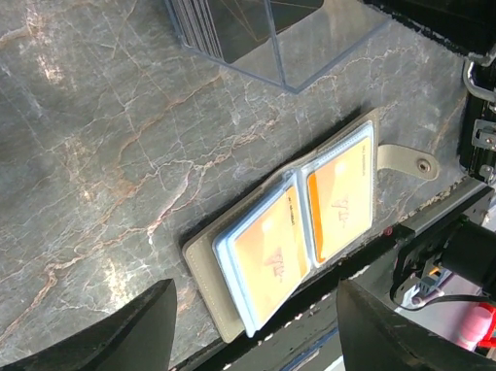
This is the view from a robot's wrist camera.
Is the gripper going to be short of the orange-gold card at pixel (338, 184) even after moving 0.3 meters in the direction it points?
(A) Yes (B) No
B
Looking at the image, how far left or right of the fingertips is the orange-gold card at pixel (338, 184)?
(A) right: 0.053 meters (B) left: 0.053 meters
A
